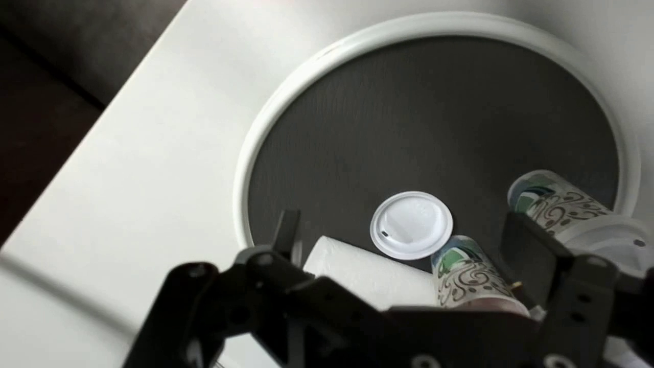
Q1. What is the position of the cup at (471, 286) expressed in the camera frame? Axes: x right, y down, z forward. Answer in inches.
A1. (5.4, 3.9, 14.2)

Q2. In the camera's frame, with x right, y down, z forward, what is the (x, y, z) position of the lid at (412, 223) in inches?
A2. (3.8, 1.7, 17.1)

